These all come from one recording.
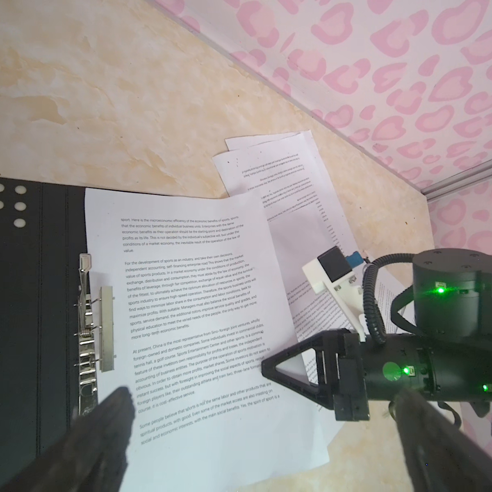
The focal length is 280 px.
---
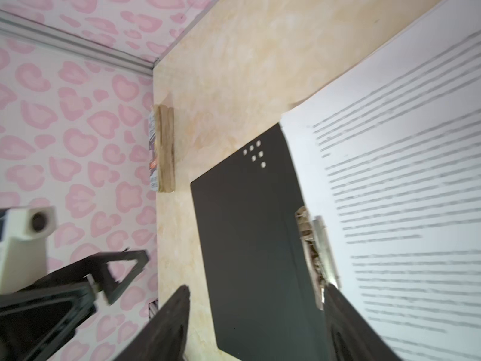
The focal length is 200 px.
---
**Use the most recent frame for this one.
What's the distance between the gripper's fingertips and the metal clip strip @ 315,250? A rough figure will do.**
The fingertips are 145 mm from the metal clip strip @ 315,250.

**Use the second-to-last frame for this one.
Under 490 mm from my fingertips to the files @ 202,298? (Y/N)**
Y.

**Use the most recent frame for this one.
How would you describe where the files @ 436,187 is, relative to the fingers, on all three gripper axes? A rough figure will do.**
That's 138 mm to the right, 15 mm up and 70 mm forward.

